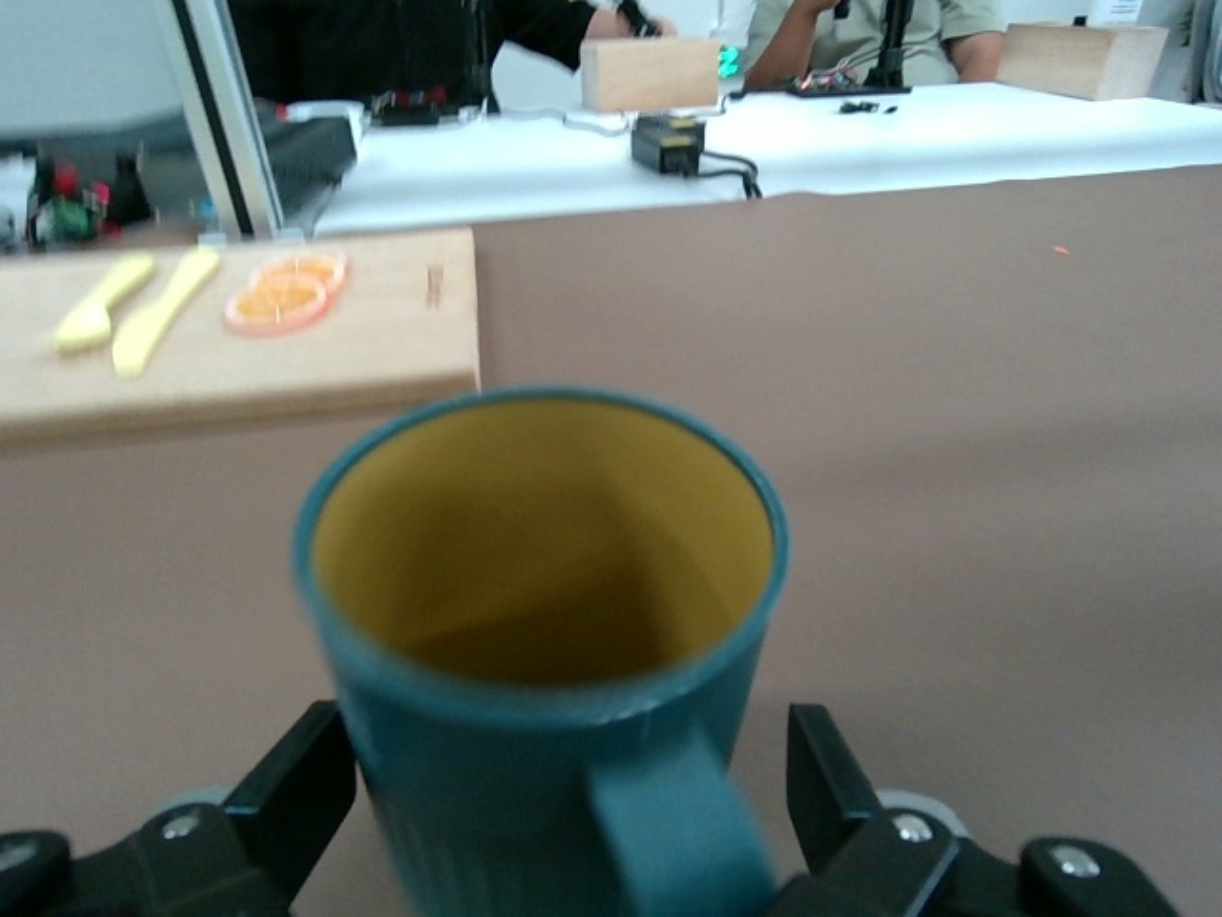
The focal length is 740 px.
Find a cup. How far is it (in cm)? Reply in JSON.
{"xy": [541, 572], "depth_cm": 17.0}
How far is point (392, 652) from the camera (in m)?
0.15
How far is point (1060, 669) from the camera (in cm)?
21.5
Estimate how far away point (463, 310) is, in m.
0.41
